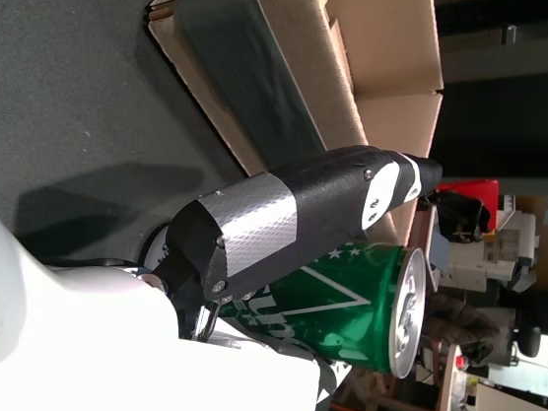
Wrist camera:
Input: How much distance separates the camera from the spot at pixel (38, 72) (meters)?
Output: 0.15
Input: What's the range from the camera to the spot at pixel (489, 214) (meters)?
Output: 1.95
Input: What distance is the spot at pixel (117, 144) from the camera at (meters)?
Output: 0.19
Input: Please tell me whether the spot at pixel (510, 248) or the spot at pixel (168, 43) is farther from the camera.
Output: spot at pixel (510, 248)
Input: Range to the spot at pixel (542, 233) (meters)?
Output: 4.31
